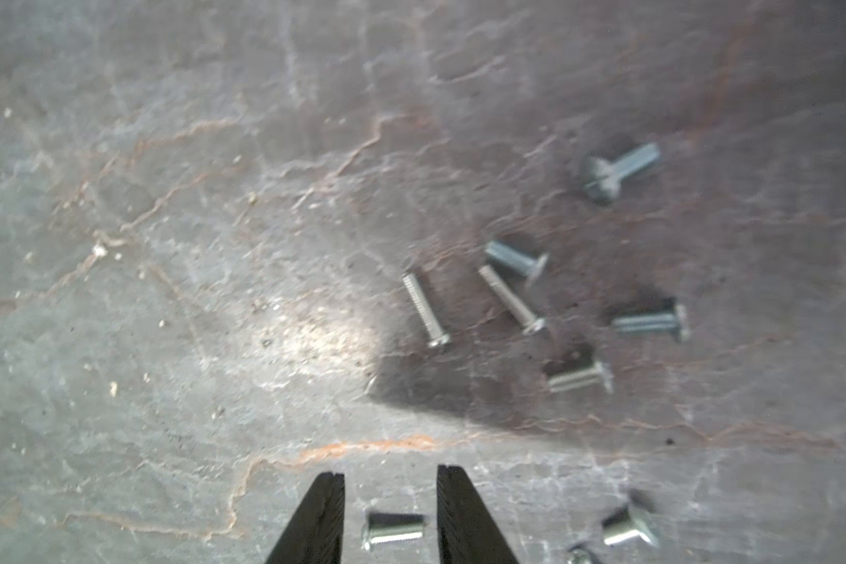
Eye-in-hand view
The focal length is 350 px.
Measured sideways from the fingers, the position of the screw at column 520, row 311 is 1.5 inches right.
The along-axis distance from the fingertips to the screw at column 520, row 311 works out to 1.1 inches.
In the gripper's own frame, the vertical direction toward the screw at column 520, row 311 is up.
